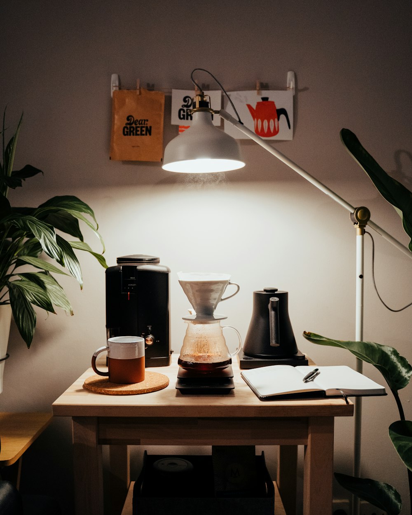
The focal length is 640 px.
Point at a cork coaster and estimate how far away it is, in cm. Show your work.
Position in the image: (128, 389)
Endpoints: (83, 387), (168, 382)
Span in pixels = sqrt((168 - 83)**2 + (387 - 382)**2) = 85 px
True span ~ 18.6 cm
Depth = focal length * true span / span in pixels = 640 * 18.6 / 85 = 140.0 cm
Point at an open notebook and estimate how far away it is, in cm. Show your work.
Position in the image: (319, 385)
Endpoints: (241, 376), (383, 387)
Span in pixels = sqrt((383 - 241)**2 + (387 - 376)**2) = 142 px
True span ~ 30.9 cm
Depth = focal length * true span / span in pixels = 640 * 30.9 / 142 = 139.3 cm
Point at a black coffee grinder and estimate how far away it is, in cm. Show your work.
Position in the image: (140, 304)
Endpoints: (128, 256), (156, 366)
Span in pixels = sqrt((156 - 128)**2 + (366 - 256)**2) = 114 px
True span ~ 27.0 cm
Depth = focal length * true span / span in pixels = 640 * 27.0 / 114 = 151.6 cm
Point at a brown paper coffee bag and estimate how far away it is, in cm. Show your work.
Position in the image: (137, 125)
Endpoints: (135, 160), (140, 88)
Span in pixels = sqrt((140 - 135)**2 + (160 - 88)**2) = 72 px
True span ~ 19.3 cm
Depth = focal length * true span / span in pixels = 640 * 19.3 / 72 = 171.6 cm
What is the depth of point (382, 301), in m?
1.752
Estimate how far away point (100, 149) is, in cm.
174.3
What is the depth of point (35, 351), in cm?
176.4
